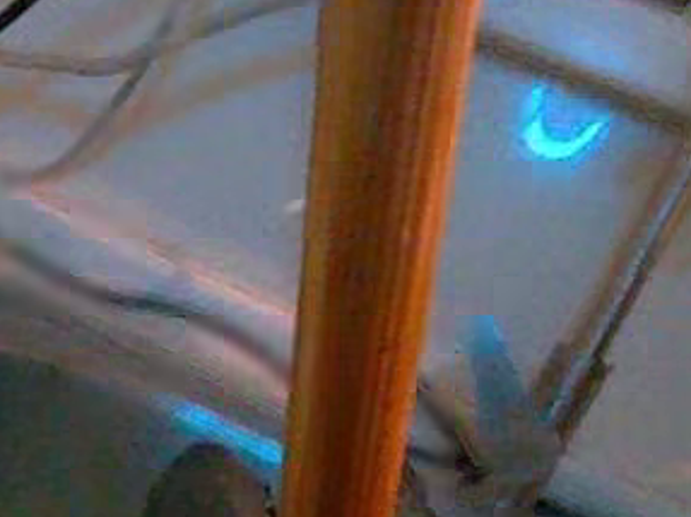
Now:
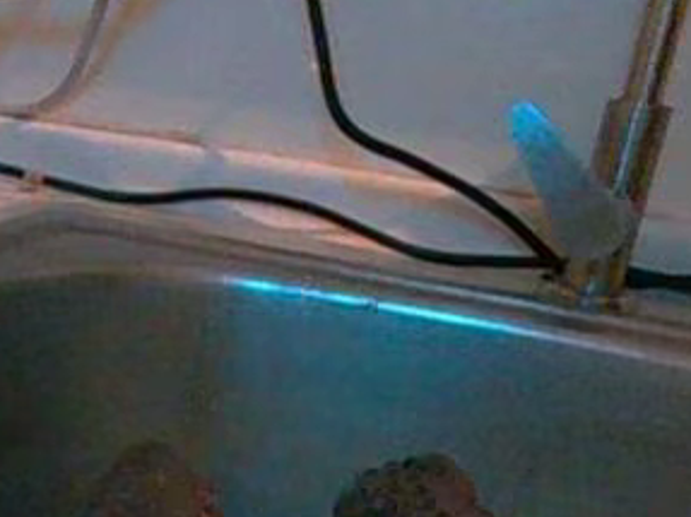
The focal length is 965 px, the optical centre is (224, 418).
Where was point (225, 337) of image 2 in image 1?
[145, 457]
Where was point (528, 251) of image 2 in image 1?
[450, 452]
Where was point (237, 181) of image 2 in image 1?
[195, 304]
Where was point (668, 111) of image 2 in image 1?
[607, 368]
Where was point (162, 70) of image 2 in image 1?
[154, 181]
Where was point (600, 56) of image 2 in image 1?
[560, 295]
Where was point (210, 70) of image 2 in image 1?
[200, 195]
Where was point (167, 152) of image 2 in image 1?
[138, 257]
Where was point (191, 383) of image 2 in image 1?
[100, 492]
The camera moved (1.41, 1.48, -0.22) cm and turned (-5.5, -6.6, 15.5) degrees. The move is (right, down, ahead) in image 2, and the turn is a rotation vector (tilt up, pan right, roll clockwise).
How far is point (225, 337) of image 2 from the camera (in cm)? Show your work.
Match in image 1: (145, 457)
Lens distortion: small
Without the rotation = (145, 457) rotated by (5.5, 6.6, -15.5) degrees = (256, 370)
Disparity in y = 370 - 337 = 33 px
Pixels from centre = 370 - 418 = -48 px
Depth = (focal length * move down - pixels from centre * move ahead) / disparity = (965 * 1.48 - (-48) * (-0.22)) / 33 = (1428.2 - 10.56) / 33 = 1417.64 / 33 = 43.0 cm
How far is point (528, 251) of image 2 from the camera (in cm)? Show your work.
Match in image 1: (450, 452)
Lens distortion: small
Without the rotation = (450, 452) rotated by (5.5, 6.6, -15.5) degrees = (559, 280)
Disparity in x = 559 - 528 = 31 px
Pixels from centre = 559 - 224 = 335 px
Depth = (focal length * move right - pixels from centre * move ahead) / disparity = (965 * 1.41 - 335 * (-0.22)) / 31 = (1360.65 - (-73.7)) / 31 = 1434.35 / 31 = 46.3 cm
